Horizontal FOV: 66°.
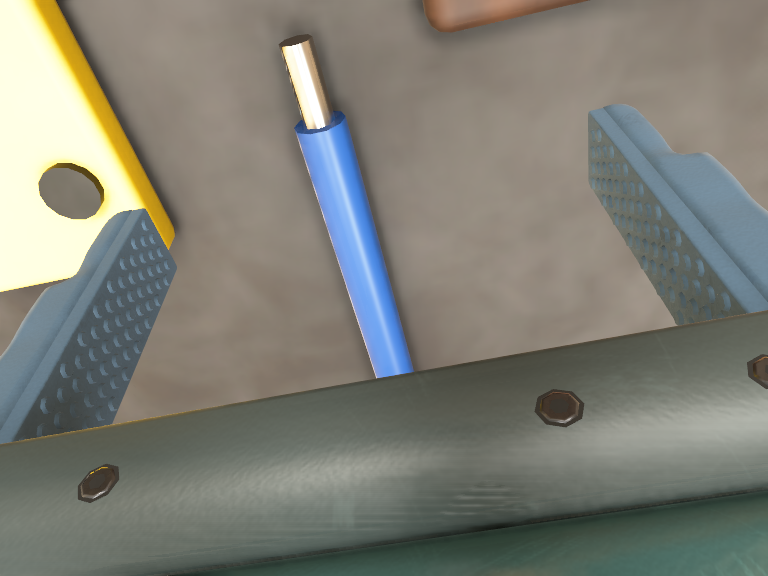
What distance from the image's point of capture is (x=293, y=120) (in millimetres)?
231

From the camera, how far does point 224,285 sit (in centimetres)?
28.0

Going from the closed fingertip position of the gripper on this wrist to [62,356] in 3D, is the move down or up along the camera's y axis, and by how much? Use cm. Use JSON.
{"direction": "down", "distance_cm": 3.6}

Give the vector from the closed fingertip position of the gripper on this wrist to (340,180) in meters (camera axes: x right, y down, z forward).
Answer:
(-0.012, -0.017, 0.075)

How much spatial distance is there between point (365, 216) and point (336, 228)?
0.042 ft

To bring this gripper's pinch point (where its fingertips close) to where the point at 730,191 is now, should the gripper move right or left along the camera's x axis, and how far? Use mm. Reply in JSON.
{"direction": "right", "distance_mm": 64}

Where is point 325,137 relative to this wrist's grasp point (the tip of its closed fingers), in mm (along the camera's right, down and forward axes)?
(-17, -31, 64)

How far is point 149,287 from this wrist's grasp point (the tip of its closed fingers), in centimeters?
5.8

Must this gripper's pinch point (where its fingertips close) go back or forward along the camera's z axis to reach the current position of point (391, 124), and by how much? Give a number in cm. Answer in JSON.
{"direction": "forward", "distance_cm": 8.2}

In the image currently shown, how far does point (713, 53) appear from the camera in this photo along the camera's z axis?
21.9 centimetres

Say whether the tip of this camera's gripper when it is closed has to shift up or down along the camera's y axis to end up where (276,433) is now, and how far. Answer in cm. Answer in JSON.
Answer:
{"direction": "down", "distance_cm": 4.0}

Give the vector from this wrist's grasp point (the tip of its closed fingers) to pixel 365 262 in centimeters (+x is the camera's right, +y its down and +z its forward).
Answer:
(-0.3, 1.3, 9.9)

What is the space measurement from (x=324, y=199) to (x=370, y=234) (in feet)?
0.08

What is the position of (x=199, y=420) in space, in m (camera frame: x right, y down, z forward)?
(-0.022, 0.016, 0.069)

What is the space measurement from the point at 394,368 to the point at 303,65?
0.15 metres

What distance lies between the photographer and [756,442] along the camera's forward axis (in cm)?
5.2

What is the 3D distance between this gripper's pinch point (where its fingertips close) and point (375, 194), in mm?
103

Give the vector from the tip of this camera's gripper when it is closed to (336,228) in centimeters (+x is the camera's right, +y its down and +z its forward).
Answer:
(-1.5, 0.0, 8.9)

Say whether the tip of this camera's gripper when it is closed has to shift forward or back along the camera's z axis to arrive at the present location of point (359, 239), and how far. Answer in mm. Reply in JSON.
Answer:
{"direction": "forward", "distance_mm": 92}

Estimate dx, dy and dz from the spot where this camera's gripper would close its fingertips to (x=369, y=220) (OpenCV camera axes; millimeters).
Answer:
(-1, -4, 93)
